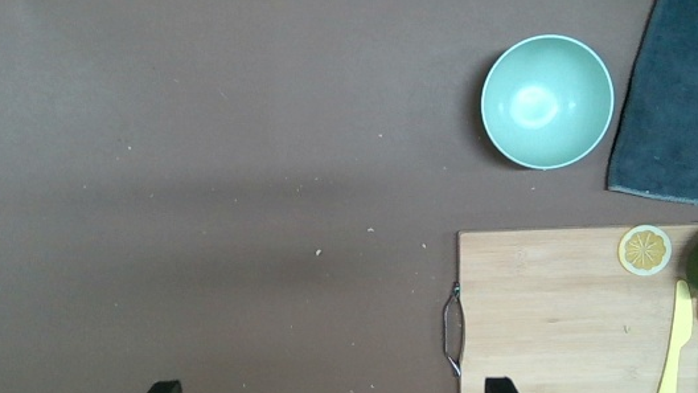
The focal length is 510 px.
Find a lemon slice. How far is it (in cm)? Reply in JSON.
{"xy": [647, 245], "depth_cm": 56.9}
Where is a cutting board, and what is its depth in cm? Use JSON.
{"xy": [558, 320], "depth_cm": 58.8}
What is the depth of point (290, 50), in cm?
56.2
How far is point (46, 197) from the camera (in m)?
0.595
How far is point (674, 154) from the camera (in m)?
0.564
